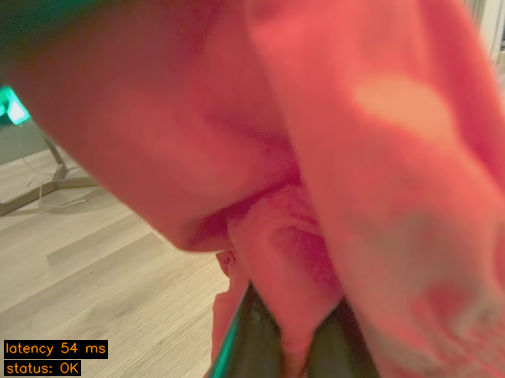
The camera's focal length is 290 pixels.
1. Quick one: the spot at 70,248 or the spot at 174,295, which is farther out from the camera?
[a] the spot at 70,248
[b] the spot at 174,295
a
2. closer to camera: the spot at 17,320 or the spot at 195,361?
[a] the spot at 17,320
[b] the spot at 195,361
b
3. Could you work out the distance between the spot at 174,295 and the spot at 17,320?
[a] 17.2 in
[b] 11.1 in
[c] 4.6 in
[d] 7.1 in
a
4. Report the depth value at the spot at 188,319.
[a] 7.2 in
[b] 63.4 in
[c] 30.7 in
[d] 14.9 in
c
